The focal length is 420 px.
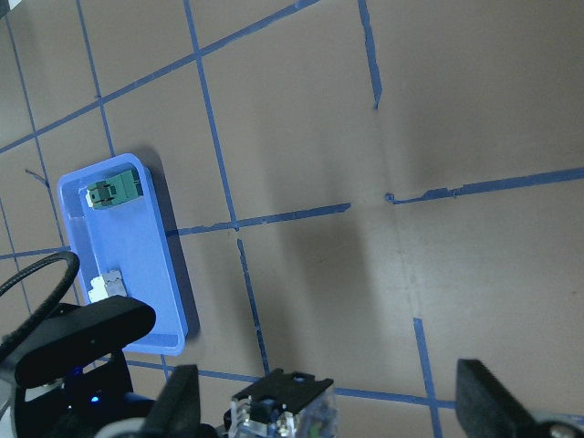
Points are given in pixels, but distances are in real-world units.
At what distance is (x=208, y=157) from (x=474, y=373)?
52.2 cm

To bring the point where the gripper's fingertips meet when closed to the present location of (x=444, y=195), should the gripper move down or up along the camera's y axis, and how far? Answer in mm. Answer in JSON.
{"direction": "up", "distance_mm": 82}

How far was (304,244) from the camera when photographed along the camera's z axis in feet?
1.78

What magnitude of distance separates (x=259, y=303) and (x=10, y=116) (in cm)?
69.7

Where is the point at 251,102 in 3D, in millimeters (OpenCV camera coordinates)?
(-55, -150, 545)

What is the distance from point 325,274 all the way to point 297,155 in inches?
5.99

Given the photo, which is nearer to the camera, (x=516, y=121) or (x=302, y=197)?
(x=516, y=121)

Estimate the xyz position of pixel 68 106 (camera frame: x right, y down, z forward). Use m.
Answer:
(-0.406, -0.203, 0.764)

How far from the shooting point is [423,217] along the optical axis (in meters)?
0.45

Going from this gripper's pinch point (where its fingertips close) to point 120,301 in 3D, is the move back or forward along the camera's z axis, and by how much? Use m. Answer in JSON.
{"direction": "forward", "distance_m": 0.104}

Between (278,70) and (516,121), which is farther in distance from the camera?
(278,70)

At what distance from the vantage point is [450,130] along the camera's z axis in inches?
16.59

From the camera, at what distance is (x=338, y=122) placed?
0.48 meters

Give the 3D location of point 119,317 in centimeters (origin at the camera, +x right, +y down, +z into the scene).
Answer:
(-10.3, 5.8, 25.1)

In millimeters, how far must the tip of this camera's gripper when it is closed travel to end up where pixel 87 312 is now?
164

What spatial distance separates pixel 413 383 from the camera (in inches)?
19.51

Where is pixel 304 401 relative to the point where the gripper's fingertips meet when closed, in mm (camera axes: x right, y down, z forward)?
(-8, 16, 10)

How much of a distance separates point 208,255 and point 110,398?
391 mm

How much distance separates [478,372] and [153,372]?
2.478ft

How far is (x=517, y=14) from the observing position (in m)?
0.37

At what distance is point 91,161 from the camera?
0.76 metres

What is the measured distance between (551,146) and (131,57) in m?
0.58

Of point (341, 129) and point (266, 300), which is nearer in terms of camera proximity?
point (341, 129)

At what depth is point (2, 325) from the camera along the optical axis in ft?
3.52

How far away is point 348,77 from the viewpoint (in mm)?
468

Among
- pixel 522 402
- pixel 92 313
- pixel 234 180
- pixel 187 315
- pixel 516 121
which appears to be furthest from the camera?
pixel 187 315

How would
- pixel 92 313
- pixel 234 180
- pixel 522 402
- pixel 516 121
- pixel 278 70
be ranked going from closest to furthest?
pixel 92 313 < pixel 516 121 < pixel 522 402 < pixel 278 70 < pixel 234 180
